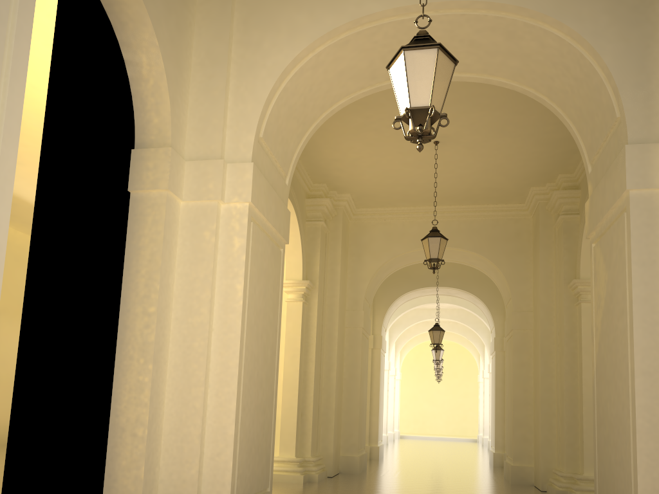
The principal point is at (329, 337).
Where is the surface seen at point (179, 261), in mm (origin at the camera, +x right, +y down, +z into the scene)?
(-1522, -767, 5732)

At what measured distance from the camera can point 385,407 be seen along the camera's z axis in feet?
88.9

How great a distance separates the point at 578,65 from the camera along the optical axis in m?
5.70

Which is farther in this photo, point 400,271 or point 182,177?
point 400,271

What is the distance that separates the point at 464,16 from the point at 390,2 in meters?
0.78

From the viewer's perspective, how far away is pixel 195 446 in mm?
5437

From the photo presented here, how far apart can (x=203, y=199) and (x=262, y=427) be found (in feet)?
8.39

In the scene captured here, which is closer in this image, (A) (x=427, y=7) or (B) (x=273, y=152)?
(A) (x=427, y=7)

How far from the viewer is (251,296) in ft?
19.4

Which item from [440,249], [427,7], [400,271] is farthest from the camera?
[400,271]

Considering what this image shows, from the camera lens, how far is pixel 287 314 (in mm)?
12238

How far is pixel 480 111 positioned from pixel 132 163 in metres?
6.31

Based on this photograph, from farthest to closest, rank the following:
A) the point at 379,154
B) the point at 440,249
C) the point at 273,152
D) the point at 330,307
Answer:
the point at 330,307 → the point at 379,154 → the point at 440,249 → the point at 273,152

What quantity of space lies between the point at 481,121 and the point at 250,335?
6424 millimetres

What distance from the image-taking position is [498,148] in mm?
10760

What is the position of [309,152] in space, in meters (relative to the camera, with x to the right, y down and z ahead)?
(-0.39, -3.69, 11.26)

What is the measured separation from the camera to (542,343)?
1220cm

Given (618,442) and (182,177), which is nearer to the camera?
(618,442)

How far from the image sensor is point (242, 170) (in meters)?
5.81

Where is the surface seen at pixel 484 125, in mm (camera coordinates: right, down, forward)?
(2727, -3733, 9930)

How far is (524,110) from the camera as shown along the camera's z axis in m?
9.42

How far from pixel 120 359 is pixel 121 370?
11 cm

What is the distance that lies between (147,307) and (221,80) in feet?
8.38
